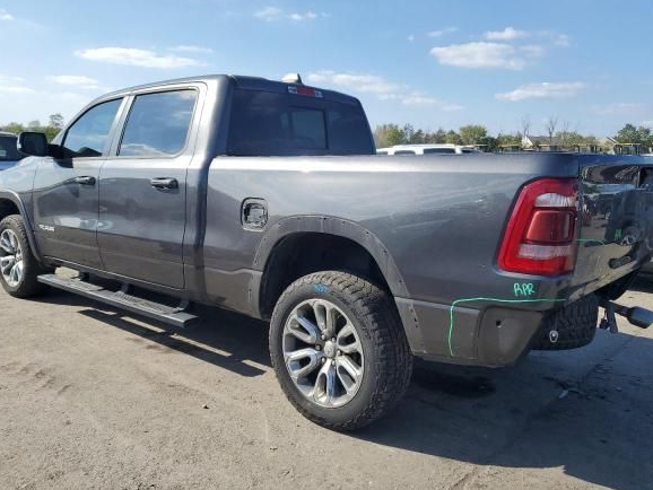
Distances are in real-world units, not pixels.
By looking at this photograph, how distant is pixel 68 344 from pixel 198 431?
1.85m

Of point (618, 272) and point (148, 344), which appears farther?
point (148, 344)

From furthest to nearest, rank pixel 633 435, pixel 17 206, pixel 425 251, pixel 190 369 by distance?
pixel 17 206 > pixel 190 369 > pixel 633 435 > pixel 425 251

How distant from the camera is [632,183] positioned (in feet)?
9.80

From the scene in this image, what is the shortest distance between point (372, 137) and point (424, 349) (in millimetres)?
2815

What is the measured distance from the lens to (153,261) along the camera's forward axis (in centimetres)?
399

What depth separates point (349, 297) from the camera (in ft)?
9.59

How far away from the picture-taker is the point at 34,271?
5.53 meters

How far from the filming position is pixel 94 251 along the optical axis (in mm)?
4565

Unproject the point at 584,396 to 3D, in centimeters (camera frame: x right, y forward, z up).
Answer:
(164, 363, -97)

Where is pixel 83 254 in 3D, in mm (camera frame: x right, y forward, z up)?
(-1996, 4723, -79)

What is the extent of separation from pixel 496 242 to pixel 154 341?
303cm

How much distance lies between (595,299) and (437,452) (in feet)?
3.94

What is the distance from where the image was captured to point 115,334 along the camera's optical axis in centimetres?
466

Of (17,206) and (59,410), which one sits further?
(17,206)

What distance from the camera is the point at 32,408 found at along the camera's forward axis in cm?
331

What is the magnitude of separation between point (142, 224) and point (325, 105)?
173cm

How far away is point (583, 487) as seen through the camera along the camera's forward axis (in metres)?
2.62

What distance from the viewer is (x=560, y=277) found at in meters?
2.42

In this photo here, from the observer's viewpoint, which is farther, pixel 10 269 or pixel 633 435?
pixel 10 269

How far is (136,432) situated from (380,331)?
4.61 ft

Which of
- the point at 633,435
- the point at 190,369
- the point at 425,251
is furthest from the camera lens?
the point at 190,369

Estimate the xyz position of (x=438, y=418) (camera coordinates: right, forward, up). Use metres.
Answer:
(0.65, 3.28, -1.00)
